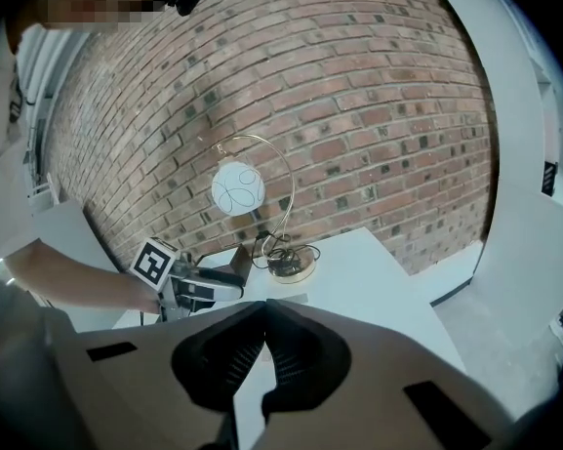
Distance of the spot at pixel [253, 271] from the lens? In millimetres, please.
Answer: 502
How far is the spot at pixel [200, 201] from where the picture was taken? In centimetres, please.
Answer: 49.0
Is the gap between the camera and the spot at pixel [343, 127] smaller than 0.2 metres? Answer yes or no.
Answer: No.
